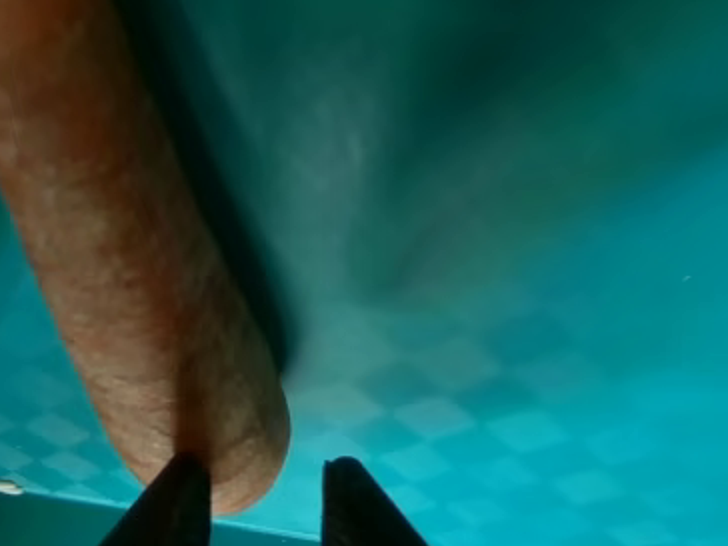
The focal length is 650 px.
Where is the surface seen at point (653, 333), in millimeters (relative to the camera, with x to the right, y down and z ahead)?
(44, 9, 108)

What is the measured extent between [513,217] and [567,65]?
0.88 inches

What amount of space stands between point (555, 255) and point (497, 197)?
14 mm

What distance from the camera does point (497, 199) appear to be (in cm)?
9.0

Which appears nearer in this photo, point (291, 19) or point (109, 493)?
point (291, 19)

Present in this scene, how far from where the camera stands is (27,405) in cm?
13.4

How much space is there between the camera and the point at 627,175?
8.7 cm

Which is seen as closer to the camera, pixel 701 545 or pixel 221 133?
pixel 221 133

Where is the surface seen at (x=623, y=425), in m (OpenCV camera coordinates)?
(0.046, 0.027, 0.126)

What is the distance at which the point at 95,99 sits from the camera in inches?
2.43

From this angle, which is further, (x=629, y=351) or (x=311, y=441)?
(x=311, y=441)

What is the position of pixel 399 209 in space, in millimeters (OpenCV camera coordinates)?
(4, -9, 91)

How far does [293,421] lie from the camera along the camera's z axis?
131mm

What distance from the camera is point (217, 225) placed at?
9.5cm

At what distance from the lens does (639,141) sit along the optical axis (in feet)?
0.27

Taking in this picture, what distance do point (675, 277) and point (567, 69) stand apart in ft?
0.13

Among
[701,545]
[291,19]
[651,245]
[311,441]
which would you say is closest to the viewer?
[291,19]

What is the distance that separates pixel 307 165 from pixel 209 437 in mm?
40

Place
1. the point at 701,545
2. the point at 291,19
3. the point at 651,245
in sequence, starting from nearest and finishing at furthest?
the point at 291,19 < the point at 651,245 < the point at 701,545

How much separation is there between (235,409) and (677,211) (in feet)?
0.21

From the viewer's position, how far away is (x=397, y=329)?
11.0 centimetres

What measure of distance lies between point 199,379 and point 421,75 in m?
0.05

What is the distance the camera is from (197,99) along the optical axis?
80 mm
